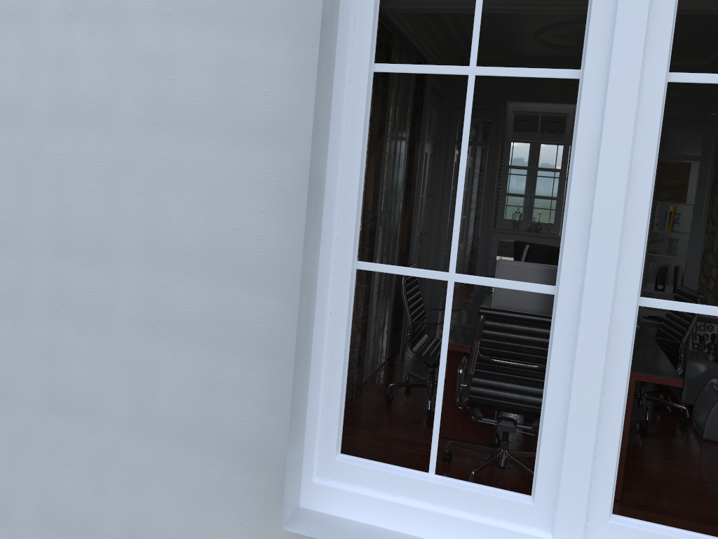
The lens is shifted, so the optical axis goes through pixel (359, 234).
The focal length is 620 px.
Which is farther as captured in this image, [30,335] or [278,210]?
[30,335]

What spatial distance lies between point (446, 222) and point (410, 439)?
3639 mm

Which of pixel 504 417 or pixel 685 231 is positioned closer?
pixel 504 417

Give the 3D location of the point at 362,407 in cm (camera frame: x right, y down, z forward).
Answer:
(2, 125, 451)

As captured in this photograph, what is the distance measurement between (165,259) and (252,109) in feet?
1.88

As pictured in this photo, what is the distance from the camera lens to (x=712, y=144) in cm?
642

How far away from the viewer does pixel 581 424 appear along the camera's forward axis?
1.56m

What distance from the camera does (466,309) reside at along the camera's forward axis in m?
4.71

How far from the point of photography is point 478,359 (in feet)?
11.2

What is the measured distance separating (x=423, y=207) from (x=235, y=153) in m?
4.77

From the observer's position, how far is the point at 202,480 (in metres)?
2.06

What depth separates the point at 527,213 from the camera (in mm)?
7351

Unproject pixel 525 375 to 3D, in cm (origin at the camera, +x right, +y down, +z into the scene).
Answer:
(90, 76, 336)

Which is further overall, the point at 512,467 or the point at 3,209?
the point at 512,467

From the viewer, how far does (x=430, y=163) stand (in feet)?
22.4

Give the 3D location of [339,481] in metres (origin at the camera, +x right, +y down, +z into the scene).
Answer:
(-0.06, 0.71, 1.78)

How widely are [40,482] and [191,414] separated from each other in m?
0.71

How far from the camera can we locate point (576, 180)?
154 cm

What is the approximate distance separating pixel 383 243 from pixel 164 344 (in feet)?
10.5

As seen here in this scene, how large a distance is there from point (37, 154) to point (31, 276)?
43 cm

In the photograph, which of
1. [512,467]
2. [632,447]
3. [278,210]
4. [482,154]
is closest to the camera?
[278,210]

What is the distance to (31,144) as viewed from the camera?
2.18 meters

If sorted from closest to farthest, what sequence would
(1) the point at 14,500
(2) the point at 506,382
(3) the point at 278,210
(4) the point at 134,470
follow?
(3) the point at 278,210 → (4) the point at 134,470 → (1) the point at 14,500 → (2) the point at 506,382
